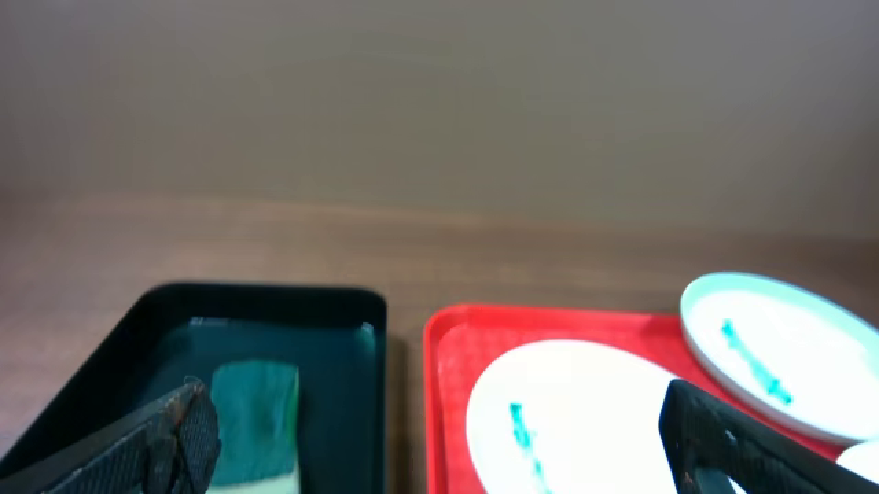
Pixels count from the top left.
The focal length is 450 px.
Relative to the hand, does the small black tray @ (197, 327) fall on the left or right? For the small black tray @ (197, 327), it's left.
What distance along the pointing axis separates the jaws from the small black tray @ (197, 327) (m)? 0.223 m or so.
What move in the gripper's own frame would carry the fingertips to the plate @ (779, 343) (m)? Measured from the fingertips in the gripper's frame, the plate @ (779, 343) lies 0.313 m right, 0.186 m down and 0.257 m forward.
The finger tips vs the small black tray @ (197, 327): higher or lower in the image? The finger tips are lower in the image.
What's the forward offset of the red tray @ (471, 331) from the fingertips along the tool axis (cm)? 25.1 cm along the approach axis.
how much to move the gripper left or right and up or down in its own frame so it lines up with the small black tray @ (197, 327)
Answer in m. The gripper should go 0.197 m left and 0.143 m down.
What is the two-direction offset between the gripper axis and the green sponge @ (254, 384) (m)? To center the green sponge @ (254, 384) on the tool axis, the gripper moves 0.116 m left and 0.127 m down.
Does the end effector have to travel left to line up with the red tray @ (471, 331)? nope
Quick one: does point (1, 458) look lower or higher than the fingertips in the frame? Point (1, 458) is lower in the frame.
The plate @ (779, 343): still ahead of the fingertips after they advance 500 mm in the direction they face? nope
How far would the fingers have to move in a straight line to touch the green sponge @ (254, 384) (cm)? About 22.2 cm straight-line.
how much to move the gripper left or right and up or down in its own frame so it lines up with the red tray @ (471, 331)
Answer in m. The alignment correction needed for the red tray @ (471, 331) in the tool frame is 0.028 m right and 0.167 m down.
